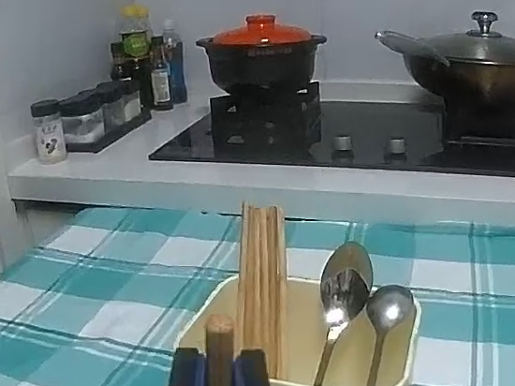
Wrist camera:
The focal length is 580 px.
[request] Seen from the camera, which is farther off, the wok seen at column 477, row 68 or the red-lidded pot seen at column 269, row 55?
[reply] red-lidded pot
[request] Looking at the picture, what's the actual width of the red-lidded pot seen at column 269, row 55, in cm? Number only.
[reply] 20.0
